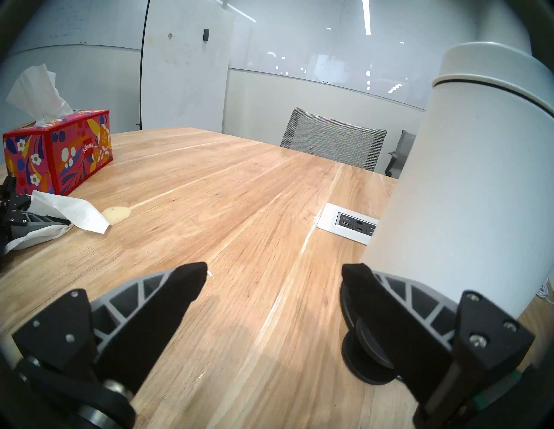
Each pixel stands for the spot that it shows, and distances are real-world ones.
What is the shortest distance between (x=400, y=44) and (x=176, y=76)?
2.28 metres

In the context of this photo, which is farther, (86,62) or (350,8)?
(350,8)

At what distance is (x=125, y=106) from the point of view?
174.5 cm

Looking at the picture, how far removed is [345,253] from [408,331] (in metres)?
0.27

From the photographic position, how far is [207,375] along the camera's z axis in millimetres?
142

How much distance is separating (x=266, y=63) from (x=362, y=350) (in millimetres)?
2941

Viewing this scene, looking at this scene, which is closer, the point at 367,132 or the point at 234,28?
the point at 367,132

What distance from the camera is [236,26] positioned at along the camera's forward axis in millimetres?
2344

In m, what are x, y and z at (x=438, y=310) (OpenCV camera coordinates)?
(0.054, 0.033, 0.059)

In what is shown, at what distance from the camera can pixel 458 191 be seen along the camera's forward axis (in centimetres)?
11.5

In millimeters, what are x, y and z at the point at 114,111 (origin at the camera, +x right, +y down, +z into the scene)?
(-1438, -883, 1662)

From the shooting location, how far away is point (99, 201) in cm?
30.9

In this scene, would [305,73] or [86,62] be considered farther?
[305,73]

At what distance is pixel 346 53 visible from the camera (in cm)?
205.7

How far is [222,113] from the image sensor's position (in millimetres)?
2681

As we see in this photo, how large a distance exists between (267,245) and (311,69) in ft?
8.49

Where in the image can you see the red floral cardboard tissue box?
(60, 155)

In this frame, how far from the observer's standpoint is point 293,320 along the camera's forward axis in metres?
0.20
